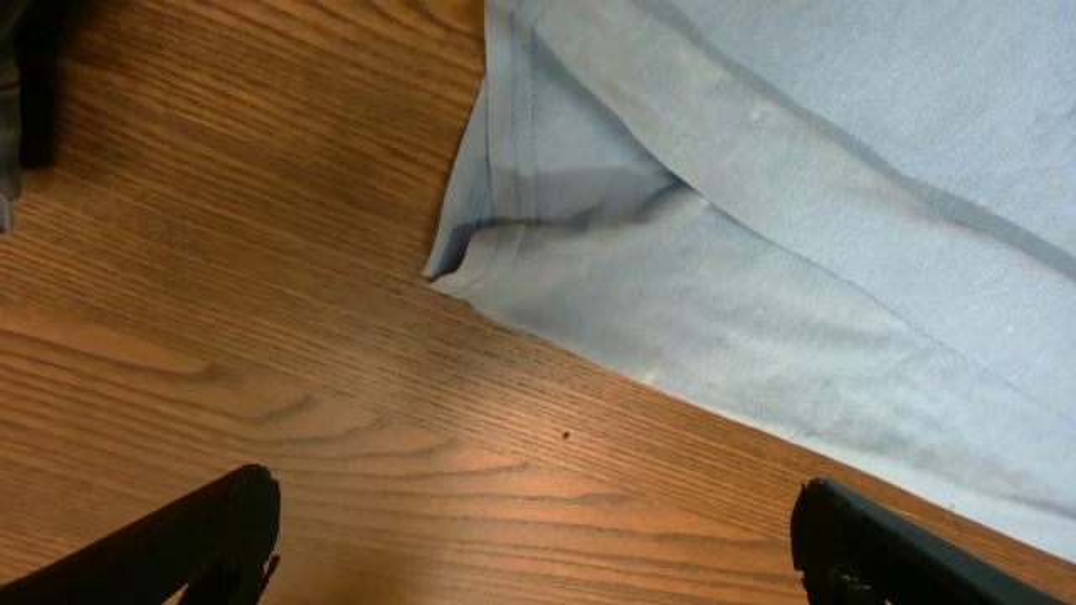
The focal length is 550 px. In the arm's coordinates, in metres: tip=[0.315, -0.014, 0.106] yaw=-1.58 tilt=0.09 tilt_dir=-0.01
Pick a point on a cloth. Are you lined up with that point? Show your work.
Cloth: at (760, 210)
Where the gripper would land: (537, 288)
Offset right in the picture ≈ 0.076 m
Offset up in the picture ≈ 0.030 m
Picture right, in the arm's axes = (cos(yaw), sin(yaw)) = (cos(-1.58), sin(-1.58)) = (-0.009, -1.000)
Picture up, in the arm's axes = (-sin(yaw), cos(yaw)) = (1.000, -0.009)
Move = offset right × picture right + offset up × picture up = 0.076 × (-0.009, -1.000) + 0.030 × (1.000, -0.009) = (0.029, -0.076) m
New position = tip + move = (0.315, -0.014) + (0.029, -0.076) = (0.344, -0.090) m
Length of the move = √(0.029² + (-0.076)²) = 0.081 m
Lined up (within 0.02 m)? 0.081 ≥ 0.02, so no
